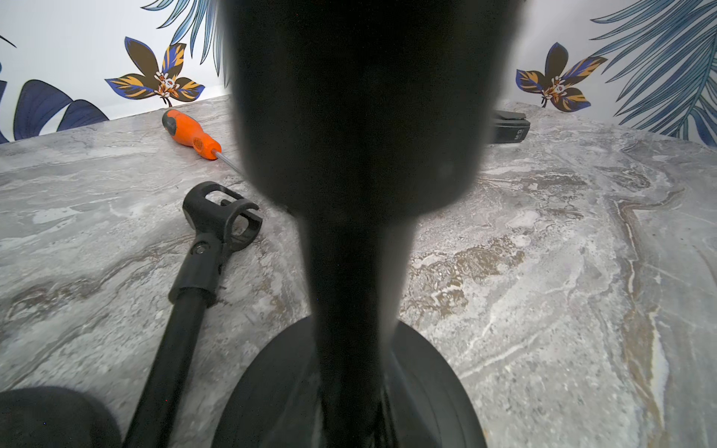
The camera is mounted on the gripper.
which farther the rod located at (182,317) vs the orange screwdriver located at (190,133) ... The orange screwdriver
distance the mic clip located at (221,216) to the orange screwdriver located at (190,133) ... 17.7 centimeters
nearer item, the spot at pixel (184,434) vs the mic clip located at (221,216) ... The spot at pixel (184,434)
